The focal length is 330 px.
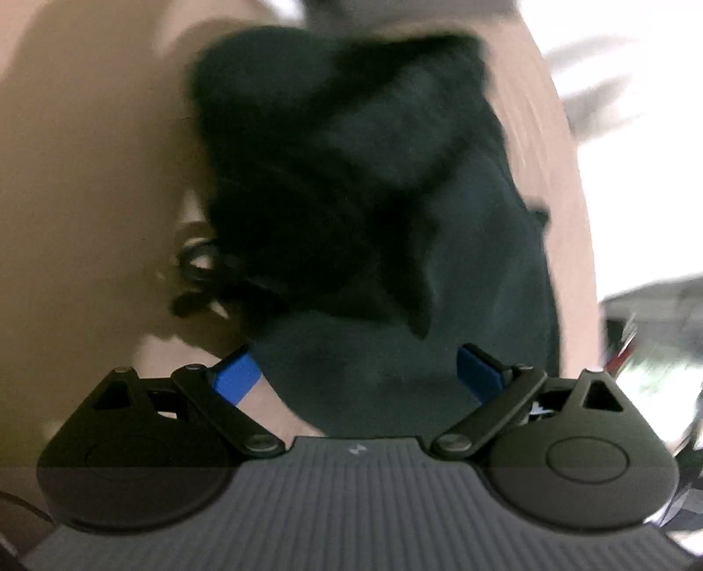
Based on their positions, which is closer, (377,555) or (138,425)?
(377,555)

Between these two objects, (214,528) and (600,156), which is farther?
(600,156)

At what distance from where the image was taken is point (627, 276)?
68.2 cm

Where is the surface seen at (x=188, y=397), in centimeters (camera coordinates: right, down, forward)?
(-4.7, 3.0, 8.0)

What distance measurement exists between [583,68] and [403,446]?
3.036 ft

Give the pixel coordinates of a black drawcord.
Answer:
[198, 268]

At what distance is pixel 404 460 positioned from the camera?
0.059m

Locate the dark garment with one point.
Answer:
(396,246)

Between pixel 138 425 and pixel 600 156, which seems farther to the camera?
pixel 600 156

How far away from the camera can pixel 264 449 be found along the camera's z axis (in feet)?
0.201

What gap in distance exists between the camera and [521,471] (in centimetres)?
5.1

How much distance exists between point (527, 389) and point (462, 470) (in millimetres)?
42

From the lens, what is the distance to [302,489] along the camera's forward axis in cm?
5.1

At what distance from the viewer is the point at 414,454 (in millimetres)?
60

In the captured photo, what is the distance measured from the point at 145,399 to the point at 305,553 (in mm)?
63

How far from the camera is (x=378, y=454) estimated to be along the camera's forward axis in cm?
6.0

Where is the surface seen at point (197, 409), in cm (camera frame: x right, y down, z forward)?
(-4.2, 3.2, 7.6)

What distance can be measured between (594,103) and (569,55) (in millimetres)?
143

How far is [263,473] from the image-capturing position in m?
0.054
